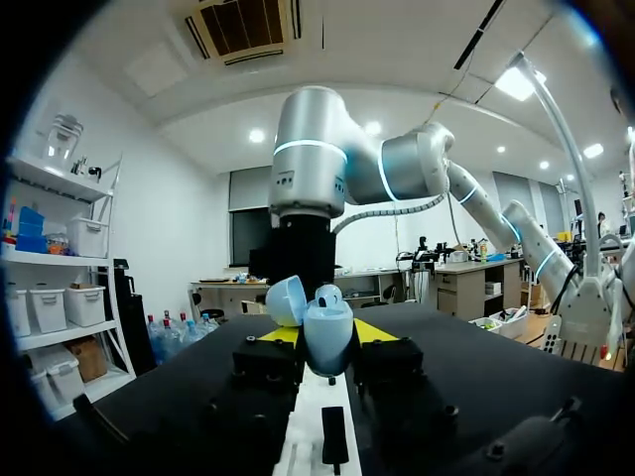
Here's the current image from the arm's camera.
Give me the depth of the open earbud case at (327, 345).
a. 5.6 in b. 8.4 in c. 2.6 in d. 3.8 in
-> d. 3.8 in
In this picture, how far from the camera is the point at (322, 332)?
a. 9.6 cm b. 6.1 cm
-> a. 9.6 cm
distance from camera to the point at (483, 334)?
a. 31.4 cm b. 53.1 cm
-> a. 31.4 cm
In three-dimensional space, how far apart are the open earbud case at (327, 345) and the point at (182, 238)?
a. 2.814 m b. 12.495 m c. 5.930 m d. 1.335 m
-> a. 2.814 m
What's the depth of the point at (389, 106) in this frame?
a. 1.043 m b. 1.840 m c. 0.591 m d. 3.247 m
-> b. 1.840 m
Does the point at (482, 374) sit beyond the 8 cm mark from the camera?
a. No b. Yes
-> b. Yes
